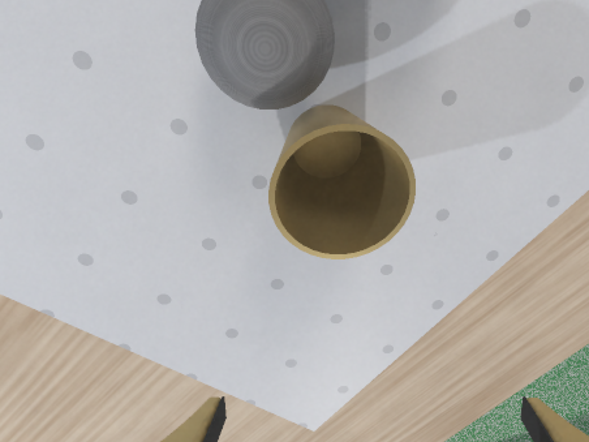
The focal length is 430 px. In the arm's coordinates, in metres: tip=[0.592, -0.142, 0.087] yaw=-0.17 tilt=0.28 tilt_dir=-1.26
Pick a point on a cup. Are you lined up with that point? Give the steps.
Cup: at (340, 185)
Going straight down, the gripper lands at: (325, 204)
Gap right in the image ≈ 0.009 m
Gap up in the image ≈ 0.021 m
Image right, in the arm's axes = (cos(yaw), sin(yaw)) = (cos(-0.17), sin(-0.17)) = (0.986, -0.169)
Image up, in the arm's axes = (-sin(yaw), cos(yaw)) = (0.169, 0.986)
Move = gap right × image right + gap up × image up = 0.009 × (0.986, -0.169) + 0.021 × (0.169, 0.986) = (0.012, 0.019) m
Target = tip + move = (0.592, -0.142) + (0.012, 0.019) = (0.604, -0.123) m
Distance to move = √(0.012² + 0.019²) = 0.022 m
Lined up (within 0.02 m)? 0.022 ≥ 0.02, so no
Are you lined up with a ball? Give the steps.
Ball: at (265, 37)
Going straight down, the gripper lands at: (325, 204)
Gap right in the image ≈ -0.030 m
Gap up in the image ≈ 0.114 m
Image right, in the arm's axes = (cos(yaw), sin(yaw)) = (cos(-0.17), sin(-0.17)) = (0.986, -0.169)
Image up, in the arm's axes = (-sin(yaw), cos(yaw)) = (0.169, 0.986)
Move = gap right × image right + gap up × image up = -0.030 × (0.986, -0.169) + 0.114 × (0.169, 0.986) = (-0.010, 0.117) m
Target = tip + move = (0.592, -0.142) + (-0.010, 0.117) = (0.582, -0.025) m
Distance to move = √((-0.010)² + 0.117²) = 0.117 m
Lined up (within 0.02 m)? 0.117 ≥ 0.02, so no
